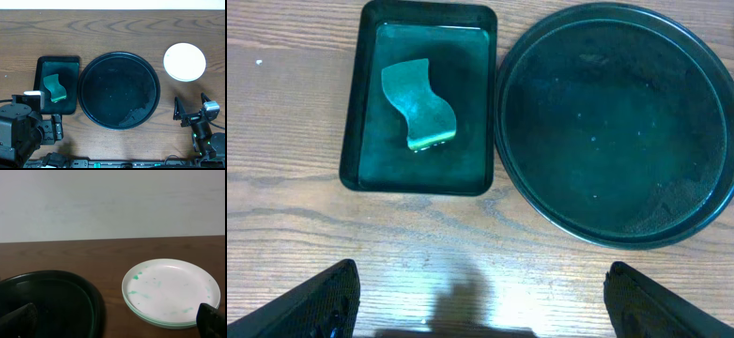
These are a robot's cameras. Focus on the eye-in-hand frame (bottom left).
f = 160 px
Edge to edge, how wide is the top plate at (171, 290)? I'd estimate 17.8 centimeters.
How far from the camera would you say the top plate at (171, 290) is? Roughly 33.0 centimeters.
